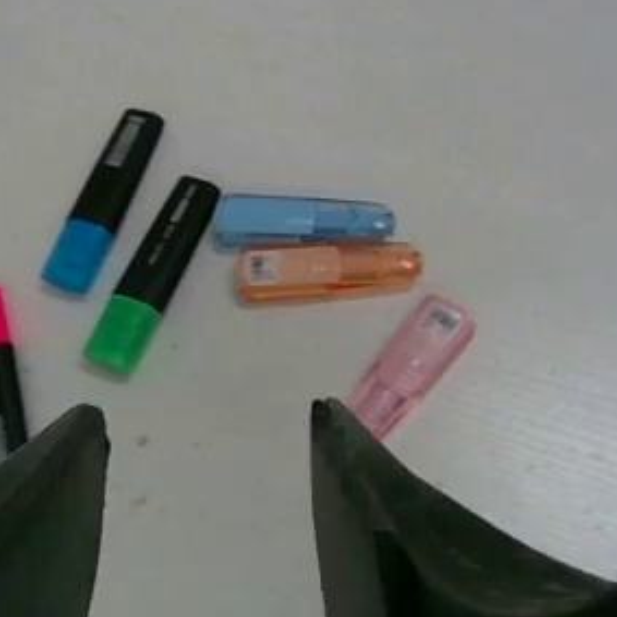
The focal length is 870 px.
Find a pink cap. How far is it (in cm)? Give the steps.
Position in the image: (430, 341)
Edges: (386, 346), (433, 385)
Size in pixels = sqrt((433 - 386)**2 + (385 - 346)**2) = 61 px
Real size ~ 2.6 cm
Distance = focal length * real size / size in pixels = 870 * 2.6 / 61 = 37.1 cm
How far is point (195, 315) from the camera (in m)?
0.407
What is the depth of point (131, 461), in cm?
38.3
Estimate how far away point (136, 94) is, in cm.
46.7
